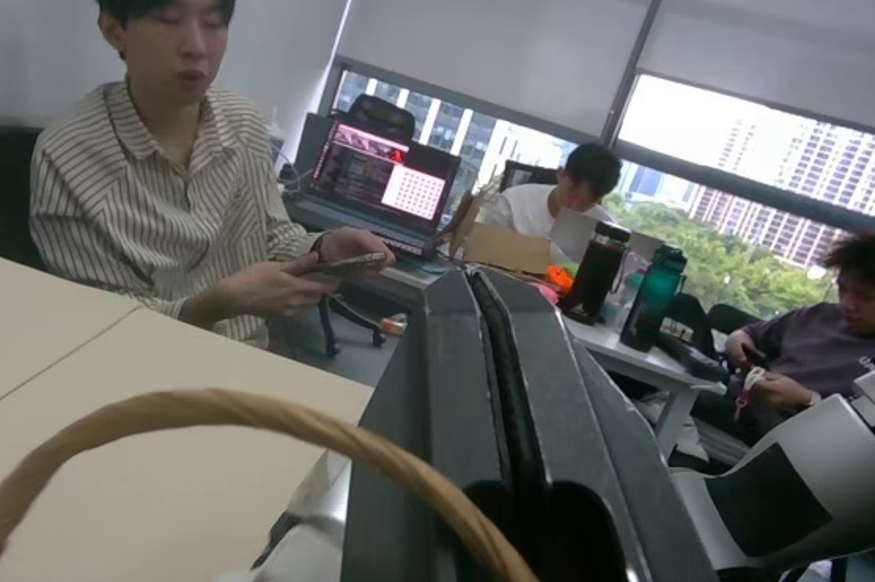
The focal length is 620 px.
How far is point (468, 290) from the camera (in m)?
0.082
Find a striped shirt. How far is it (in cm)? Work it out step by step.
Position in the image: (129, 224)
Edges: (40, 250), (266, 138)
Span in the image = sqrt((266 - 40)**2 + (250 - 138)**2) = 252 px
Physical span ~ 40.3 cm
Depth = focal length * physical span / span in the image = 620 * 40.3 / 252 = 99.2 cm
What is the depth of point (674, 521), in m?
0.062
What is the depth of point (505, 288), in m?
0.083
